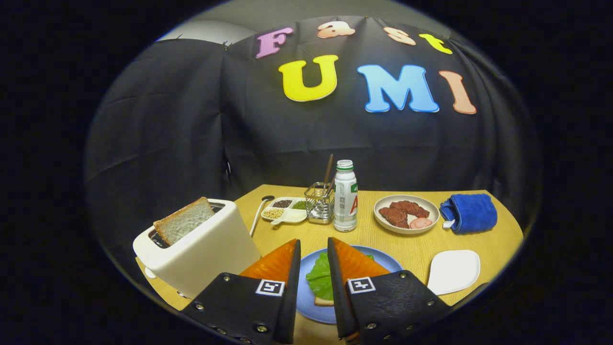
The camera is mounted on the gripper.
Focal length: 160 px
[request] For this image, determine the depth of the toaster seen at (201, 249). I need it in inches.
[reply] 5.5
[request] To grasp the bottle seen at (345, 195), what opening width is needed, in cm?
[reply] 5.4
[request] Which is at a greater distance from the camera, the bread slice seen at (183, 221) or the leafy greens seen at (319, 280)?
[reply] leafy greens
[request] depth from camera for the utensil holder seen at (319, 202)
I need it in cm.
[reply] 43.5
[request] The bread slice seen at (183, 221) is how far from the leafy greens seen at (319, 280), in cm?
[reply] 23.4
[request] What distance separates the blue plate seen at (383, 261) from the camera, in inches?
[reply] 9.3
